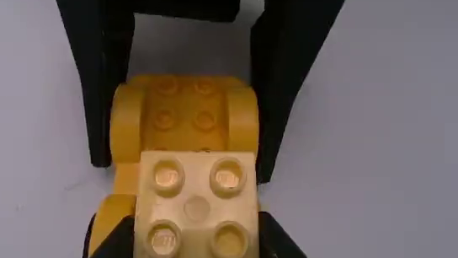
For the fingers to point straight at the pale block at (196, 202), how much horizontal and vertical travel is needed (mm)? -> left 0 mm / up 14 mm
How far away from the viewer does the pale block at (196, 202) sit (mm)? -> ~86 mm
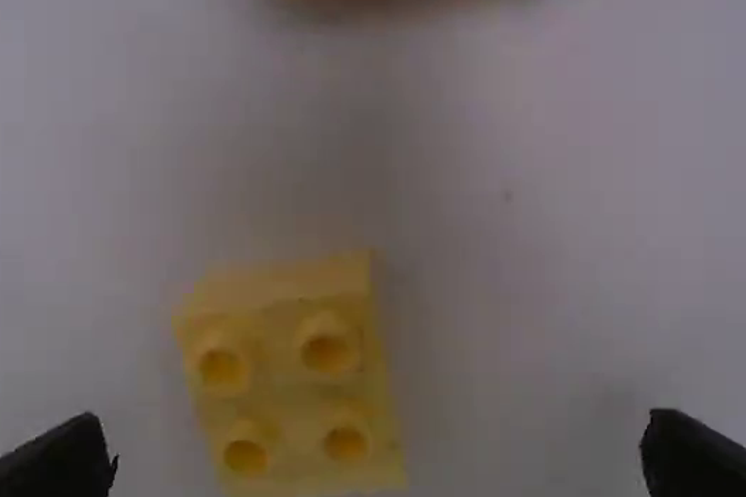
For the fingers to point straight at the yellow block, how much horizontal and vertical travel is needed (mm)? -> left 13 mm / up 14 mm
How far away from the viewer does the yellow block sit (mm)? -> ~88 mm
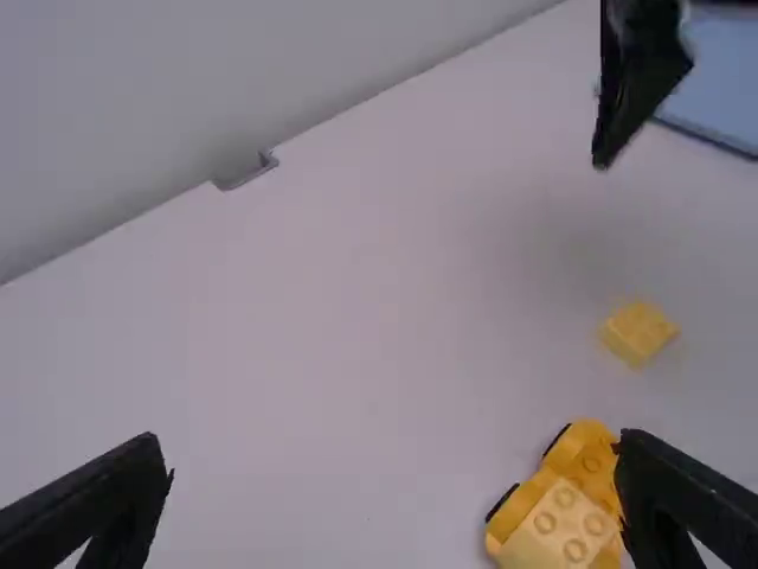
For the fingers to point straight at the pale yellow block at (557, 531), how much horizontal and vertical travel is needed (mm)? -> right 78 mm / down 123 mm
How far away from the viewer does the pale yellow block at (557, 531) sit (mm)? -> ~214 mm
